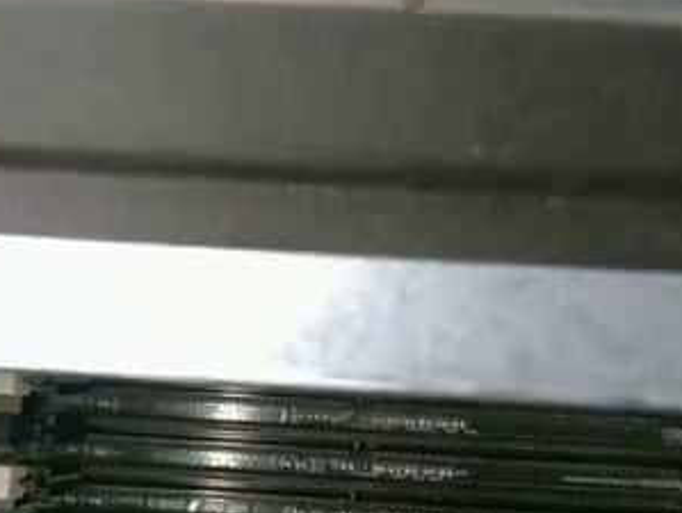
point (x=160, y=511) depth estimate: 19 centimetres.
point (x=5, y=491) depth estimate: 18 centimetres.
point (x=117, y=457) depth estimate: 19 centimetres.
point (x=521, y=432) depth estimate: 18 centimetres.
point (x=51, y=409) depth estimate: 19 centimetres.
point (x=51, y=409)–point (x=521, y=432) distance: 10 centimetres.
